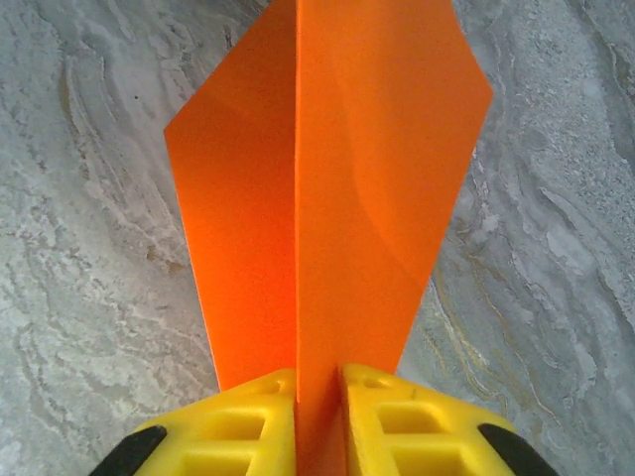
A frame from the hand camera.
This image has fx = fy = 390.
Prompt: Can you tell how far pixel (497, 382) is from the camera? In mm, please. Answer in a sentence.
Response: Looking through the camera, pixel (497, 382) is about 128 millimetres away.

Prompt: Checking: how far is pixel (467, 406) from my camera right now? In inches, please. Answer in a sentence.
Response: Pixel (467, 406) is at a depth of 2.7 inches.

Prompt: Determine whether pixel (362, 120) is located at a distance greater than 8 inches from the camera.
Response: no

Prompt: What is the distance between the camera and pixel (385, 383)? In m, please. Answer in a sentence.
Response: From where the picture was taken, pixel (385, 383) is about 0.081 metres away.

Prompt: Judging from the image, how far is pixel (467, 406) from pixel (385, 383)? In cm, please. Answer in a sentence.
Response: The Euclidean distance from pixel (467, 406) to pixel (385, 383) measures 1.7 centimetres.

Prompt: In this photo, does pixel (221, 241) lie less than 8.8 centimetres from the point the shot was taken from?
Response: no

